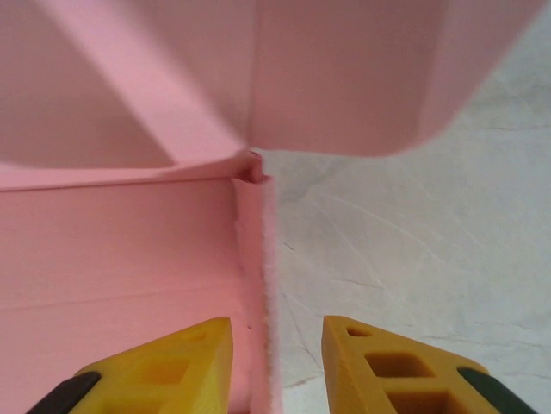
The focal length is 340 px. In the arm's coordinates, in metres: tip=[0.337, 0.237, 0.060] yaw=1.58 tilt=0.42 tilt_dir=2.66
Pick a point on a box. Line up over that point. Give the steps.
Box: at (139, 228)
Spot straight below the gripper: (254, 286)
Offset right in the picture ≈ -0.043 m
Offset up in the picture ≈ 0.025 m
Picture right, in the arm's axes = (cos(yaw), sin(yaw)) = (cos(1.58), sin(1.58)) = (-0.009, 1.000)
Picture up, in the arm's axes = (-sin(yaw), cos(yaw)) = (-1.000, -0.009)
Move = offset right × picture right + offset up × picture up = -0.043 × (-0.009, 1.000) + 0.025 × (-1.000, -0.009) = (-0.025, -0.043) m
Goal = tip + move = (0.337, 0.237) + (-0.025, -0.043) = (0.312, 0.194) m
Length of the move = √((-0.025)² + (-0.043)²) = 0.050 m
Already lined up (within 0.02 m)? 0.050 ≥ 0.02, so no
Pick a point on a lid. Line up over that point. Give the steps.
Lid: at (123, 90)
Spot straight below the gripper: (254, 286)
Offset right in the picture ≈ -0.045 m
Offset up in the picture ≈ 0.074 m
Picture right, in the arm's axes = (cos(yaw), sin(yaw)) = (cos(1.58), sin(1.58)) = (-0.009, 1.000)
Picture up, in the arm's axes = (-sin(yaw), cos(yaw)) = (-1.000, -0.009)
Move = offset right × picture right + offset up × picture up = -0.045 × (-0.009, 1.000) + 0.074 × (-1.000, -0.009) = (-0.074, -0.046) m
Goal = tip + move = (0.337, 0.237) + (-0.074, -0.046) = (0.263, 0.191) m
Length of the move = √((-0.074)² + (-0.046)²) = 0.087 m
Already lined up (within 0.02 m)? 0.087 ≥ 0.02, so no
